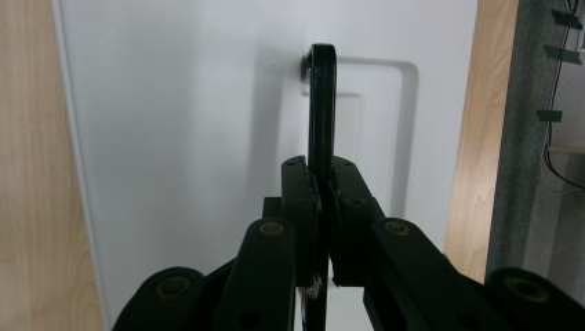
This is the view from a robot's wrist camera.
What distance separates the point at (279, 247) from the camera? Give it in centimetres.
7 cm from the camera.
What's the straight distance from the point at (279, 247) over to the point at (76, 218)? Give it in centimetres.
Roughly 28 cm in a straight line.
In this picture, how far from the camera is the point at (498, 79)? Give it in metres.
The point at (498, 79) sits about 0.37 m away.
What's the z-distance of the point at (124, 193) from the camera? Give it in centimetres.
That's 27 cm.
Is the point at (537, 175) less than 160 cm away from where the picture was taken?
Yes
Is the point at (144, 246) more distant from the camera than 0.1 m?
Yes
